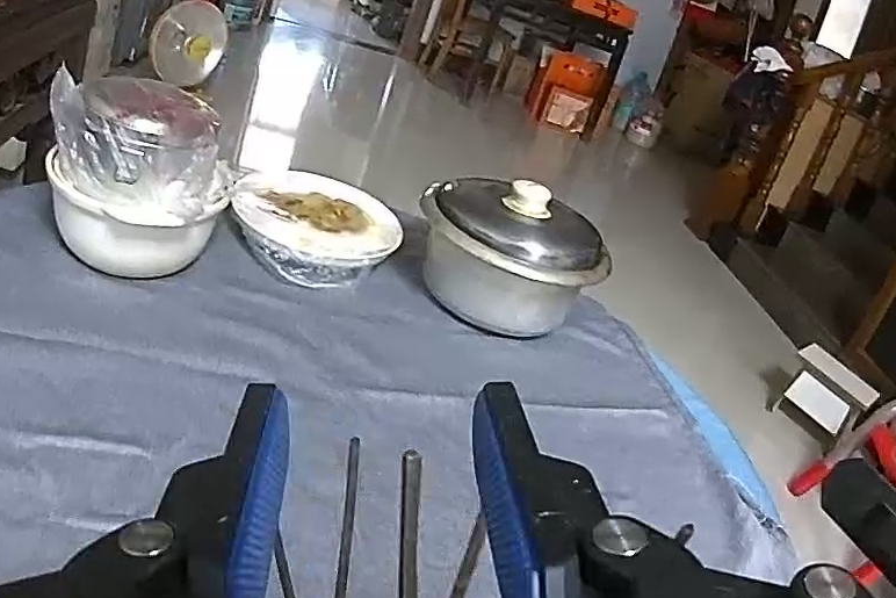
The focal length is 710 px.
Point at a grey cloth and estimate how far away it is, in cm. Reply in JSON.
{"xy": [17, 406], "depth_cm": 45.5}
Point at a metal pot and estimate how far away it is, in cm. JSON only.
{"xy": [507, 265], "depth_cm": 69.3}
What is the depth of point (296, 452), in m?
0.511
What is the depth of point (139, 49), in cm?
301.6
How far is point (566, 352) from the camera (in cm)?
75.6
